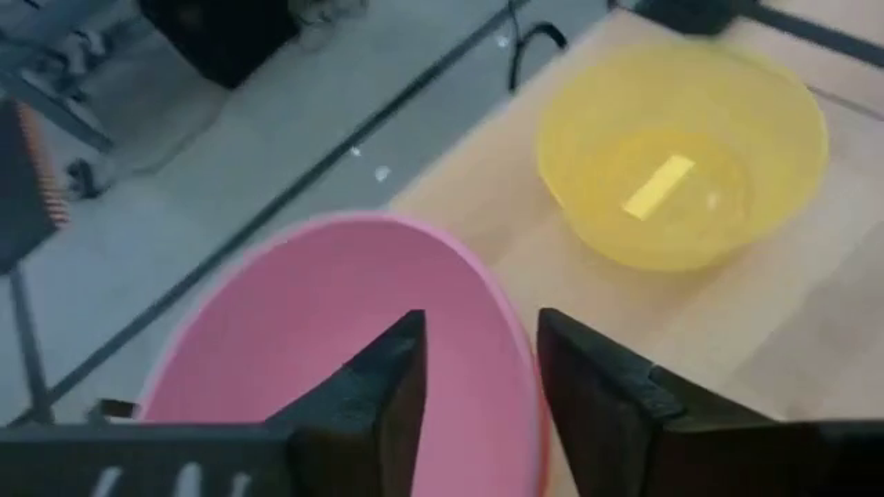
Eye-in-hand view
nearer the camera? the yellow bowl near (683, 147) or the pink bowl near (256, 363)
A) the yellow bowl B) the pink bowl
B) the pink bowl
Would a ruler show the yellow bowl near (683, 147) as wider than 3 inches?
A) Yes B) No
A) Yes
